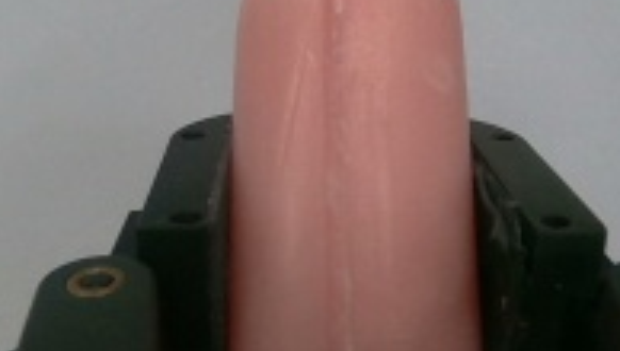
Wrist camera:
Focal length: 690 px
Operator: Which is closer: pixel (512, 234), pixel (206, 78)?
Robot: pixel (512, 234)
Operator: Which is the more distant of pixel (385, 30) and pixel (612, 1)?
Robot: pixel (612, 1)
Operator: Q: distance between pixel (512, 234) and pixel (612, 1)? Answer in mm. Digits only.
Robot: 126
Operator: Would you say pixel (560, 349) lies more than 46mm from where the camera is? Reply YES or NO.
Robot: YES
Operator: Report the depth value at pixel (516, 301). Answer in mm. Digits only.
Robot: 75
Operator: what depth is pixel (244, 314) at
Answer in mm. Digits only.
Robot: 77
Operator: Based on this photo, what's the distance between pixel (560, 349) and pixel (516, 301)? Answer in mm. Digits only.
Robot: 8
